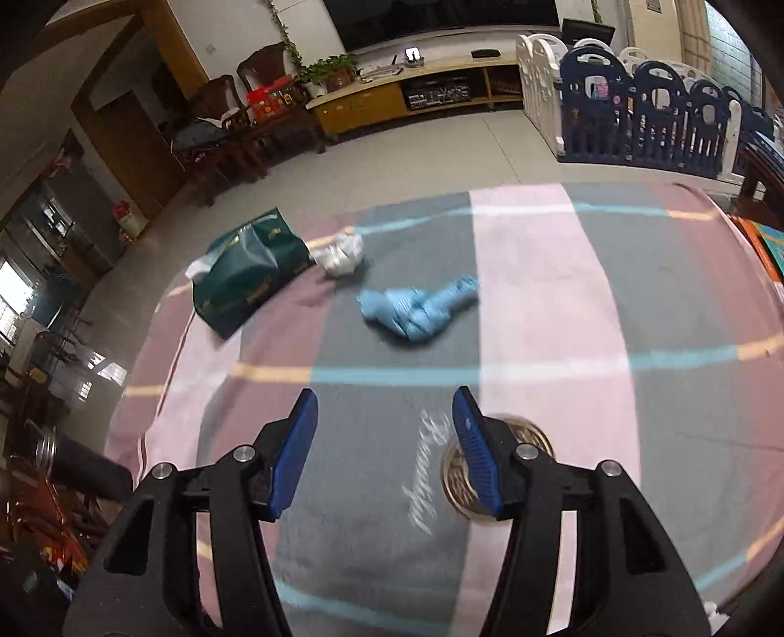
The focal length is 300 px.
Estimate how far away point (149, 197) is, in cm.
292.8
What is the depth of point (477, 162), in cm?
130.9
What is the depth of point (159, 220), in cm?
300.2
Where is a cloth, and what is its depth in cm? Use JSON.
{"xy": [415, 315], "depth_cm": 24.9}
